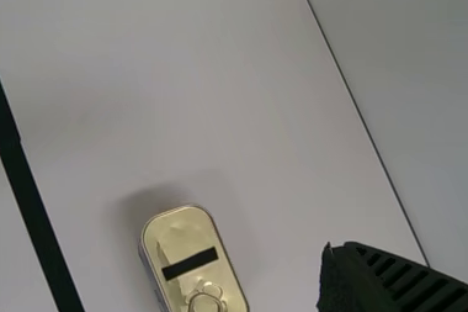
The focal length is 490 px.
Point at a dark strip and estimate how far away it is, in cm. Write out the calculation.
Position in the image: (206, 257)
Opposite edges: (163, 275), (216, 252)
Span in the image = sqrt((216 - 163)^2 + (275 - 252)^2) = 58 px
Actual span: about 4.3 cm
Depth = focal length * actual span / span in the image = 490 * 4.3 / 58 = 36.3 cm
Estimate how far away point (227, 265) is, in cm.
35.6
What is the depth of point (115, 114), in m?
0.408
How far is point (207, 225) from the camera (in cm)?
35.8
